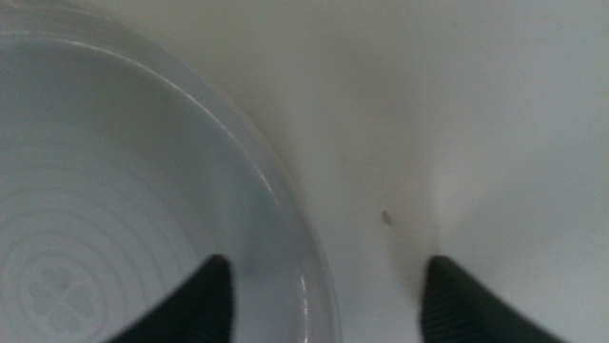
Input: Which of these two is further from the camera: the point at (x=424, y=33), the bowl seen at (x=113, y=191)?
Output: I'd go with the bowl seen at (x=113, y=191).
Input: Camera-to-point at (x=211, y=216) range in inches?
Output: Maybe 5.3 inches.
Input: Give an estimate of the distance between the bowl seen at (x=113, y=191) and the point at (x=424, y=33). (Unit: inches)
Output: Around 4.2 inches, point to point.
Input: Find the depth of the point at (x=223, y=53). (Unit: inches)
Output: I'd say 5.0 inches.
